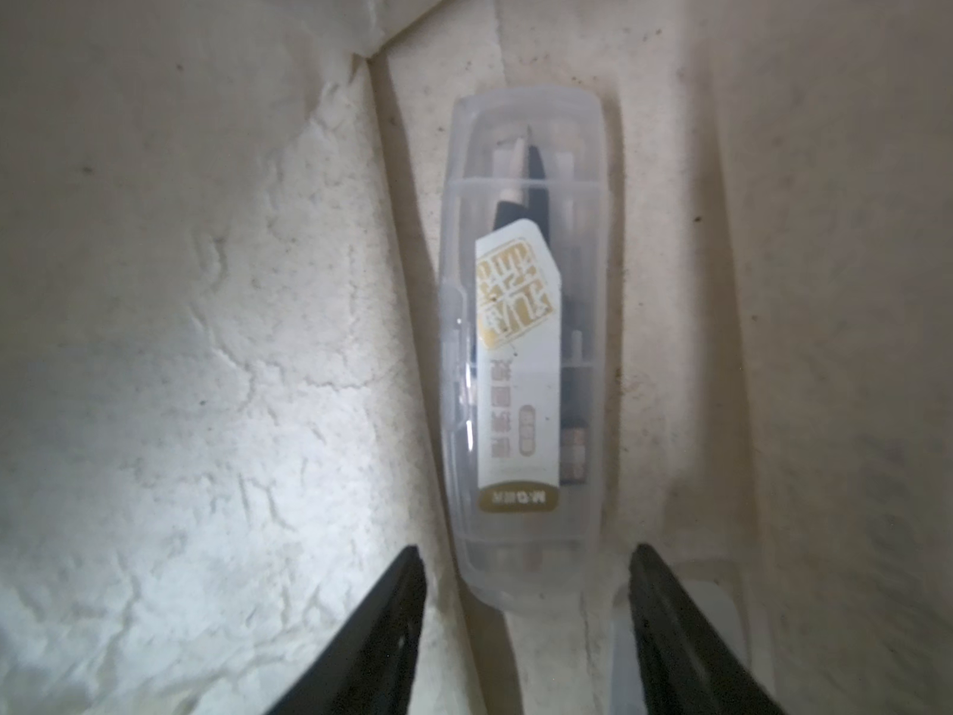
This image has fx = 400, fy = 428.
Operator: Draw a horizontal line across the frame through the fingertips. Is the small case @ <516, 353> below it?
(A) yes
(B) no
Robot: B
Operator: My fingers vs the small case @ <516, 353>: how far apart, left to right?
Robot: Left by 4 mm
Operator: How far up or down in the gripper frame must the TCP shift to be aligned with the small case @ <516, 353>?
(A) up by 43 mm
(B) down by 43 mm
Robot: A
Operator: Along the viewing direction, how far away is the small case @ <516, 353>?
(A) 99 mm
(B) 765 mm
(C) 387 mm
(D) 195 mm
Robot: A
